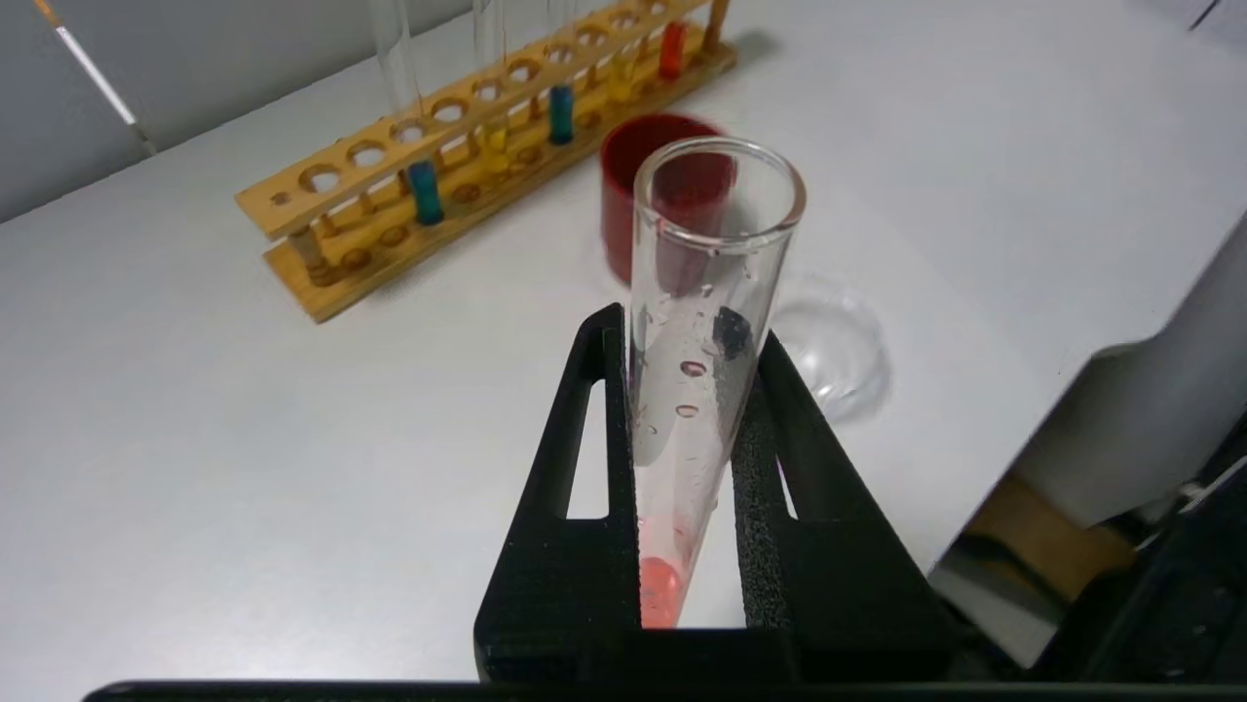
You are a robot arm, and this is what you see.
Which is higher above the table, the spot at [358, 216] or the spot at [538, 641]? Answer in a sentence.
Of the spot at [358, 216] and the spot at [538, 641], the spot at [538, 641] is higher.
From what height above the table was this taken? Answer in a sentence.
The lens's height over the table is 34.5 centimetres.
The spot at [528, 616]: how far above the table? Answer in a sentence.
The spot at [528, 616] is 27.0 centimetres above the table.
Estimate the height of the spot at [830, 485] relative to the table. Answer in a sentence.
The spot at [830, 485] is 26.3 centimetres above the table.
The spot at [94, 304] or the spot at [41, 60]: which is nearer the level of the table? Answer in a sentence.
Of the spot at [94, 304] and the spot at [41, 60], the spot at [94, 304] is lower.
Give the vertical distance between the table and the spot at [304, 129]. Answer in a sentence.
Relative to the table, the height of the spot at [304, 129] is 0.0 centimetres.
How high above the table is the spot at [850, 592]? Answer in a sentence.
The spot at [850, 592] is 27.2 centimetres above the table.
